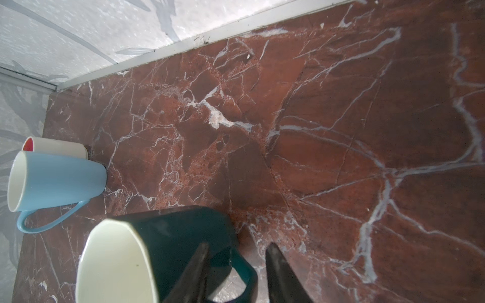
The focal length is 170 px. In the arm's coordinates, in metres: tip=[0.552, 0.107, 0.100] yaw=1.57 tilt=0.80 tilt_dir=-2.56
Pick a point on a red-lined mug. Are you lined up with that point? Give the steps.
Red-lined mug: at (36, 144)
Going straight down, the gripper lands at: (277, 220)
Error right in the image ≈ -0.410 m
Error up in the image ≈ 0.101 m
Image right, in the arm's axes = (cos(yaw), sin(yaw)) = (cos(1.57), sin(1.57)) = (0.001, 1.000)
Image up, in the arm's axes = (-sin(yaw), cos(yaw)) = (-1.000, 0.001)
Move = error right · image right + error up · image up = -0.410 · (0.001, 1.000) + 0.101 · (-1.000, 0.001) = (-0.101, -0.410) m
New position = tip + move = (0.552, 0.107) + (-0.101, -0.410) = (0.451, -0.303) m
Length of the move = √((-0.101)² + (-0.410)²) = 0.422 m
Lined up (within 0.02 m)? 0.422 ≥ 0.02, so no
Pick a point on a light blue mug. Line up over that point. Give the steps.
Light blue mug: at (49, 180)
Going straight down, the gripper lands at: (277, 220)
Error right in the image ≈ -0.312 m
Error up in the image ≈ 0.040 m
Image right, in the arm's axes = (cos(yaw), sin(yaw)) = (cos(1.57), sin(1.57)) = (0.001, 1.000)
Image up, in the arm's axes = (-sin(yaw), cos(yaw)) = (-1.000, 0.001)
Move = error right · image right + error up · image up = -0.312 · (0.001, 1.000) + 0.040 · (-1.000, 0.001) = (-0.040, -0.312) m
New position = tip + move = (0.552, 0.107) + (-0.040, -0.312) = (0.512, -0.205) m
Length of the move = √((-0.040)² + (-0.312)²) = 0.315 m
Lined up already (within 0.02 m)? 0.315 ≥ 0.02, so no
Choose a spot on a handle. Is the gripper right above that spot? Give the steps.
Handle: at (61, 219)
Going straight down, the gripper lands at: (277, 220)
Error right in the image ≈ -0.359 m
Error up in the image ≈ -0.021 m
Image right, in the arm's axes = (cos(yaw), sin(yaw)) = (cos(1.57), sin(1.57)) = (0.001, 1.000)
Image up, in the arm's axes = (-sin(yaw), cos(yaw)) = (-1.000, 0.001)
Move = error right · image right + error up · image up = -0.359 · (0.001, 1.000) + (-0.021) · (-1.000, 0.001) = (0.021, -0.359) m
New position = tip + move = (0.552, 0.107) + (0.021, -0.359) = (0.573, -0.252) m
Length of the move = √(0.021² + (-0.359)²) = 0.360 m
Lined up (within 0.02 m)? 0.360 ≥ 0.02, so no
